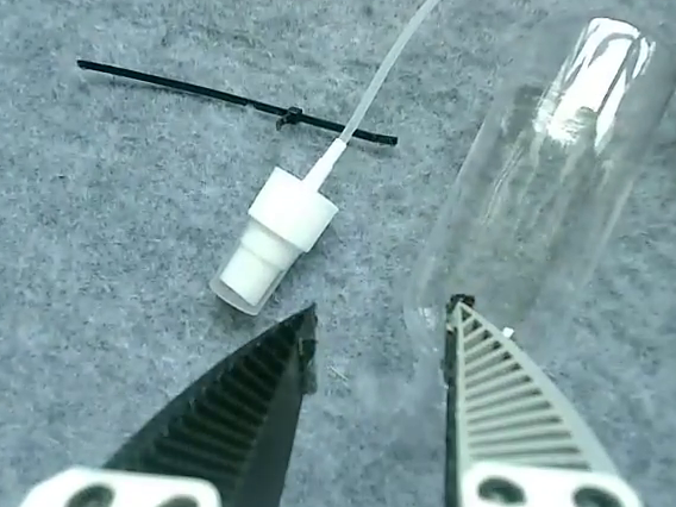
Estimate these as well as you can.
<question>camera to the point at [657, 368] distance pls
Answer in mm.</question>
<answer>158 mm</answer>
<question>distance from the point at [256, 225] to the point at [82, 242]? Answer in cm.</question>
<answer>6.5 cm</answer>
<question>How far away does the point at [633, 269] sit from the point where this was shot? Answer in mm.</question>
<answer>162 mm</answer>
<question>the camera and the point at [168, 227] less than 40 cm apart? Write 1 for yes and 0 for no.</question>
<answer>1</answer>
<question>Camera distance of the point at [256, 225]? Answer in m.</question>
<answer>0.156 m</answer>
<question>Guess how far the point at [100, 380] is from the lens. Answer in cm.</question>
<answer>17.2 cm</answer>
